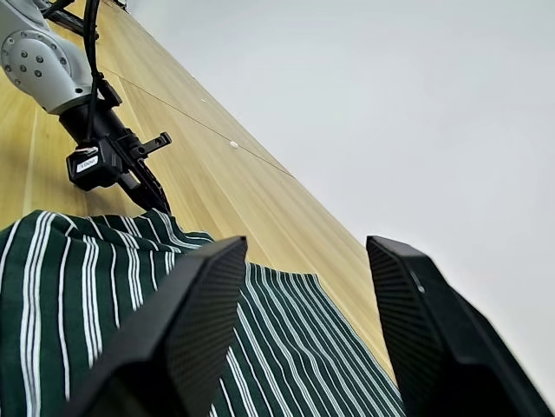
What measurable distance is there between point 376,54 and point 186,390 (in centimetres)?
93.5

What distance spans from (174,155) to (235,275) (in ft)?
1.558

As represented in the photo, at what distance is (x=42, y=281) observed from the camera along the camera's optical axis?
7.44 inches

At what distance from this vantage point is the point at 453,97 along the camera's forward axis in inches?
26.00

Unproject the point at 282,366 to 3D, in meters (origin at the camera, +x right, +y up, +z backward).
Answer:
(0.002, -0.154, -0.283)

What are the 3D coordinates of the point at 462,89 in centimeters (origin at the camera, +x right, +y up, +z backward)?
(45.0, 32.9, -65.1)

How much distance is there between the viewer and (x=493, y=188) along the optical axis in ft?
1.968

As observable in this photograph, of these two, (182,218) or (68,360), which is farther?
(182,218)

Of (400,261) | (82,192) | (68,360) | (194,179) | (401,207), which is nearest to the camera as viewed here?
(400,261)

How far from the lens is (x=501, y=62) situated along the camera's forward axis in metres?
0.609

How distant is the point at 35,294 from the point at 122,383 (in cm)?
19.3

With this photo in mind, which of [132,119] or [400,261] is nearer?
[400,261]

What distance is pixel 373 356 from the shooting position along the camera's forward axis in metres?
0.410

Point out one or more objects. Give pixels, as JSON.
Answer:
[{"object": "blank pale wall", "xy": [389, 87]}]

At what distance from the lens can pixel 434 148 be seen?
26.48 inches

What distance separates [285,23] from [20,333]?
1.101 m

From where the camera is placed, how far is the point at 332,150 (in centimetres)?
81.6

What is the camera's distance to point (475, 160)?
622 millimetres
